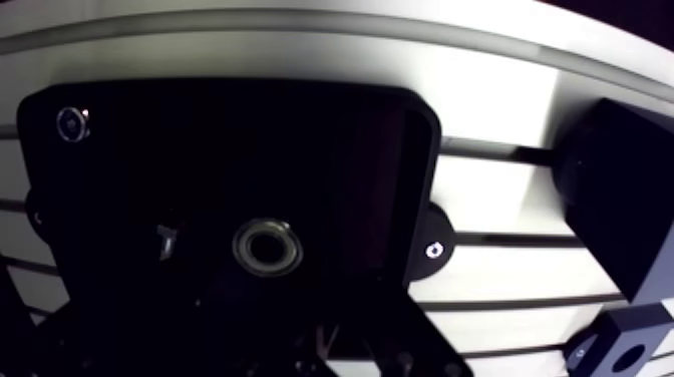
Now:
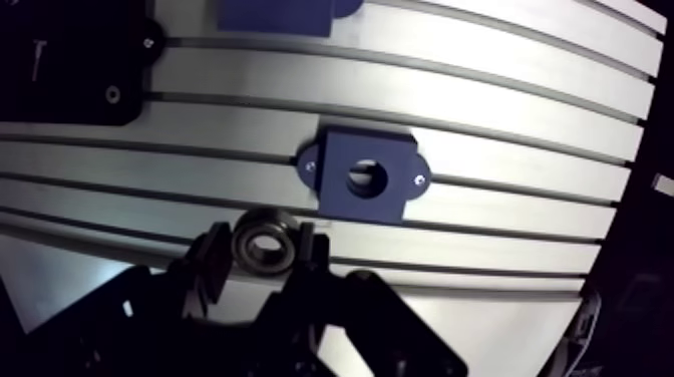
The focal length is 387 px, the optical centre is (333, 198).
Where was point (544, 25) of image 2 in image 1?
out of view
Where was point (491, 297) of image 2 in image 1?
out of view
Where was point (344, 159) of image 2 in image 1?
[621, 349]
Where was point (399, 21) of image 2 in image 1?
out of view
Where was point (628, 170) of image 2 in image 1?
out of view
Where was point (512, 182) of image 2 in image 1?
out of view
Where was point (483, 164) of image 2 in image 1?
out of view
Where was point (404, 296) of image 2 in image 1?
out of view
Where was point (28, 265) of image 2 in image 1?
out of view
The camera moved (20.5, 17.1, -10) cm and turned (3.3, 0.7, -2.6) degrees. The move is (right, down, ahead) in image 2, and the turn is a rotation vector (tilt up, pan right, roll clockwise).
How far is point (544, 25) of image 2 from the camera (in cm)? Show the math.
Match in image 1: out of view, so can't triangulate
Estimated depth ≈ 28.0 cm
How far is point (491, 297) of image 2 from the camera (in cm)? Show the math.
Match in image 1: out of view, so can't triangulate
Estimated depth ≈ 39.8 cm
